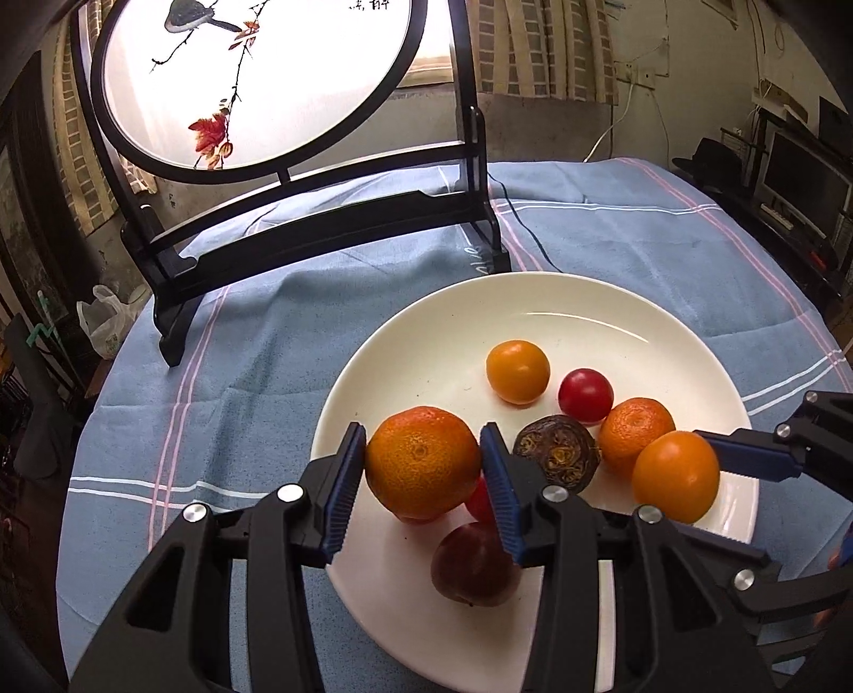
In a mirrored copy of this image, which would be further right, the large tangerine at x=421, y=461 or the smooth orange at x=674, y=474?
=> The large tangerine
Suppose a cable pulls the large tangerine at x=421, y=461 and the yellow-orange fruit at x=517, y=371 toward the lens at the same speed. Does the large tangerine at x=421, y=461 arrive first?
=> Yes
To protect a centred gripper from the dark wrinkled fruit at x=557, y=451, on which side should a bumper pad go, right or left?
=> Right
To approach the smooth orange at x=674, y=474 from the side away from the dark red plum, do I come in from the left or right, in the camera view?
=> Right
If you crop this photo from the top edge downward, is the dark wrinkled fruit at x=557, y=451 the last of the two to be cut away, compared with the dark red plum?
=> No
